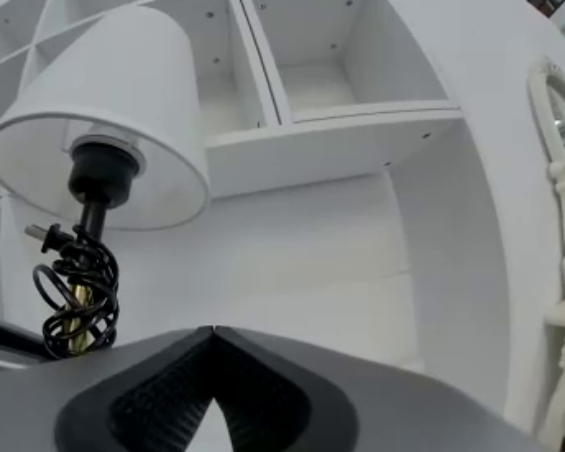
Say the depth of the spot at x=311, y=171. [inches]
~18.7 inches
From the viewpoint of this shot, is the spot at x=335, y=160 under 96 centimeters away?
yep
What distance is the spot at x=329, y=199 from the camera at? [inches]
~22.6 inches
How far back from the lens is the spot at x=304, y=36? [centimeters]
~51.1 centimeters
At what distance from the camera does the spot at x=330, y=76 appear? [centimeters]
~61.4 centimeters
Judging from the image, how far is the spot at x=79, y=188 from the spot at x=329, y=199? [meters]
~0.506 meters
